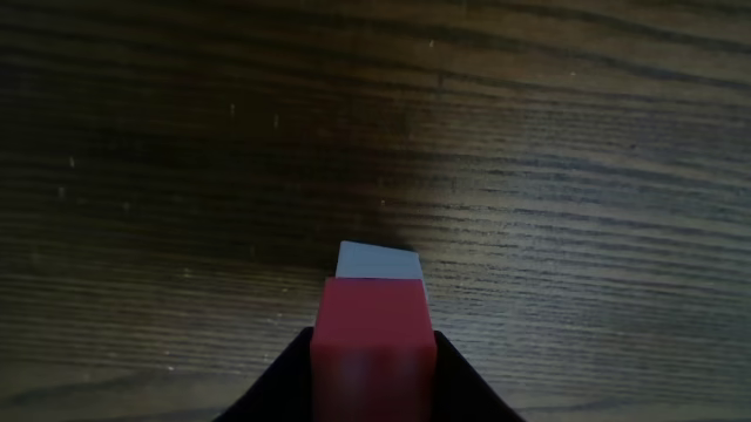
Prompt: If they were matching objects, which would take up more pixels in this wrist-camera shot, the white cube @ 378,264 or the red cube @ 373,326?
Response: The red cube.

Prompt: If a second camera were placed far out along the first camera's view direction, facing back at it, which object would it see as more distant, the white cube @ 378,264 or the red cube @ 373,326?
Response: The red cube.

